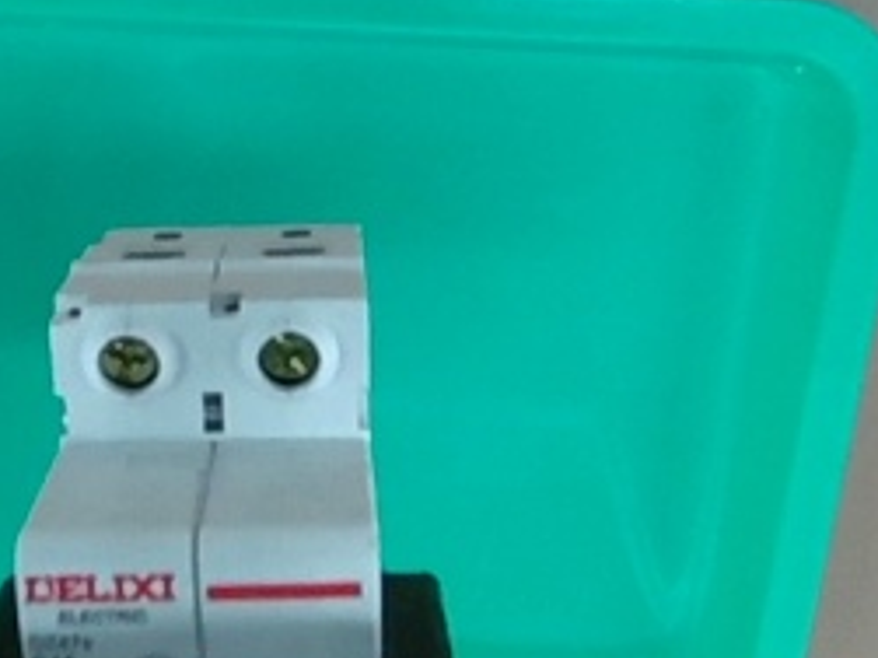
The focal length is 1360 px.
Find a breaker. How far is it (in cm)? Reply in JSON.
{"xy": [201, 551], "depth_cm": 14.0}
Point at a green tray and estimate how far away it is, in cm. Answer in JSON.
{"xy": [620, 190], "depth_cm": 37.6}
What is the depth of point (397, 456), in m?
0.406
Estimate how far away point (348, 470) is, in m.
0.152
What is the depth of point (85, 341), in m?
0.160
